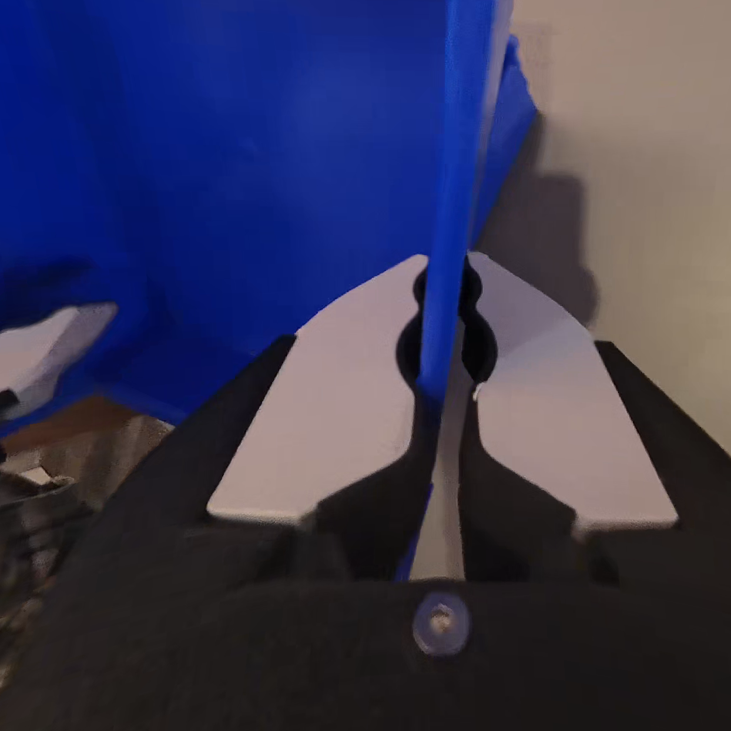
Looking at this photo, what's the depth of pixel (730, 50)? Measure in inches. Approximately 8.8 inches
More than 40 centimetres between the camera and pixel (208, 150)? No
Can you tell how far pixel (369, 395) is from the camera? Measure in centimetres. Approximately 8.4 centimetres
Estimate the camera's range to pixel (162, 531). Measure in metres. Approximately 0.070 metres
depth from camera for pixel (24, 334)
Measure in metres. Approximately 0.227 metres
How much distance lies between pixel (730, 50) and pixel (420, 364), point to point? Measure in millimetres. Approximately 299 millimetres
